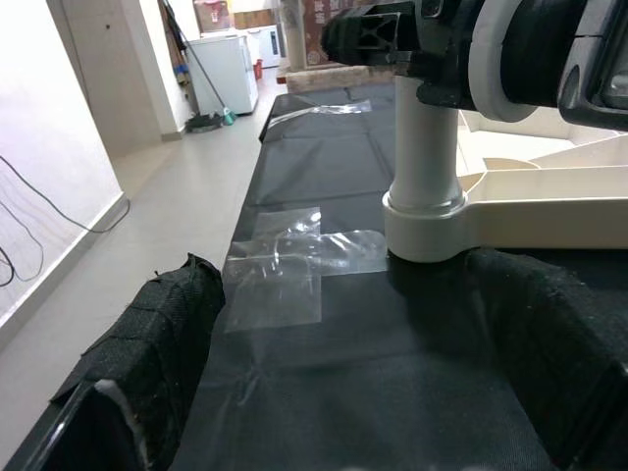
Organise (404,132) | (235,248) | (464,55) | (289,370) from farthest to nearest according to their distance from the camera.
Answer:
(235,248), (404,132), (289,370), (464,55)

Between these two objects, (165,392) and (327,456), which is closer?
(165,392)

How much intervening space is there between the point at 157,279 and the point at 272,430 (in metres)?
0.108

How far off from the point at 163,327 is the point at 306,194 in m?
0.302

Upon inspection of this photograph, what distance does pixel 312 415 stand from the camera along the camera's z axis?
0.548 ft

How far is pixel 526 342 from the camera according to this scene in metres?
0.077

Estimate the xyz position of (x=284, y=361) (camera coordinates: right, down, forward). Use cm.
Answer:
(-1.3, 6.2, 19.5)

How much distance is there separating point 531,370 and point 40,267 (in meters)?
1.744

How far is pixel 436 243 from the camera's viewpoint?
0.247 metres

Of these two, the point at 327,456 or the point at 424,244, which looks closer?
the point at 327,456

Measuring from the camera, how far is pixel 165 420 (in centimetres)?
6.8

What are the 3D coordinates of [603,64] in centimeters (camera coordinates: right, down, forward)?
(8.1, -4.8, 10.7)

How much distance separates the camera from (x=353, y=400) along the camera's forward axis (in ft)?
0.561

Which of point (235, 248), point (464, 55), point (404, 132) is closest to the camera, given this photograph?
point (464, 55)

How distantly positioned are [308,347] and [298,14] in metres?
1.070

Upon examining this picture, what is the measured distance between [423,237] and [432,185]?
0.108ft

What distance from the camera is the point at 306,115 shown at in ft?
2.034

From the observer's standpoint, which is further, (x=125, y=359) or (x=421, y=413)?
(x=421, y=413)

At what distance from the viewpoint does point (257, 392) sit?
0.180 m

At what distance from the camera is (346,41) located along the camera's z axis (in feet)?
0.569

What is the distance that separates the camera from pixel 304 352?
0.648ft

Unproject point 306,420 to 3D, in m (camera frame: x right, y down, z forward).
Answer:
(-0.002, 0.077, 0.165)

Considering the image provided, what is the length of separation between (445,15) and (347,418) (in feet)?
0.533
